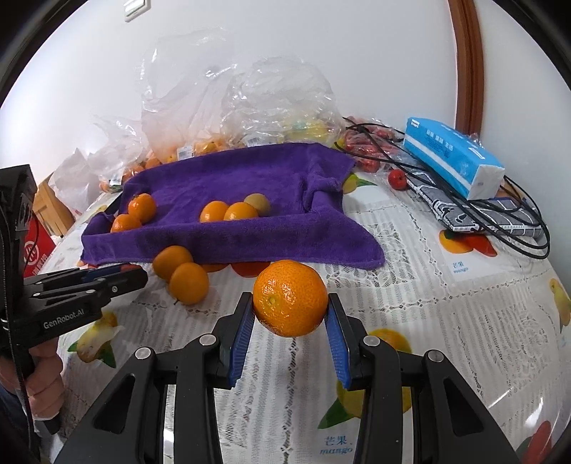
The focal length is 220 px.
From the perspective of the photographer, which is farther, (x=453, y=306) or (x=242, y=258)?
(x=242, y=258)

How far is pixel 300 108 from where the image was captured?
0.913 ft

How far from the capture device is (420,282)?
0.153 m

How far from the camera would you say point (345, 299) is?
0.506ft

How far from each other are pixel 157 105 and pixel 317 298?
305mm

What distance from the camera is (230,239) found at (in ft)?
0.596

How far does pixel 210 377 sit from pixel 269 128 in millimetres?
341

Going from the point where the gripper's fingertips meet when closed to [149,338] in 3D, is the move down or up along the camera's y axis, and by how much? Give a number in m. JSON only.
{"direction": "down", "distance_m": 0.041}

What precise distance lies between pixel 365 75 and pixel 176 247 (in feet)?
1.633

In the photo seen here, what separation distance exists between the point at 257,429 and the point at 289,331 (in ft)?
0.217

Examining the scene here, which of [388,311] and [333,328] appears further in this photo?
[388,311]

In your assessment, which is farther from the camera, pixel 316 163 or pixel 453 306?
pixel 316 163

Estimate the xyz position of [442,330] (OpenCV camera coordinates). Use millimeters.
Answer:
(109, 62, 120)

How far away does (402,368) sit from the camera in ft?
0.207

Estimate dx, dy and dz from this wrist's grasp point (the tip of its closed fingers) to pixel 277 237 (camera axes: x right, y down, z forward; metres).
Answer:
(-0.011, -0.041, 0.047)

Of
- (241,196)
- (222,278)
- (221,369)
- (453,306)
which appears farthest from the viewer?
(241,196)

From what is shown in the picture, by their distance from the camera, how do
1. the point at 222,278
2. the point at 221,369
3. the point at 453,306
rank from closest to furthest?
the point at 221,369 → the point at 453,306 → the point at 222,278

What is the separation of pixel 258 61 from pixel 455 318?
314 mm

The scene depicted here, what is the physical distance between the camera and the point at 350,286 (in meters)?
0.162

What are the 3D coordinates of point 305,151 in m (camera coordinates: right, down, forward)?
(0.023, -0.138, 0.310)

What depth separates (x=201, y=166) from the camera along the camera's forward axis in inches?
13.44

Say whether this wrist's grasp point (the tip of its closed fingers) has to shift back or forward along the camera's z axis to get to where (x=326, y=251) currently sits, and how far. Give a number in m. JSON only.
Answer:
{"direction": "forward", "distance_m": 0.049}

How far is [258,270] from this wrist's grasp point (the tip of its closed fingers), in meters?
0.064

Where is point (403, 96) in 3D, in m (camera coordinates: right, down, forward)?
(0.265, -0.341, 0.379)

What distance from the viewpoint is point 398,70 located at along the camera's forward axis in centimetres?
33.7

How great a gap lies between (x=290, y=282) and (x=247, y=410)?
0.272ft

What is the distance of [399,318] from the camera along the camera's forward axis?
0.443 ft
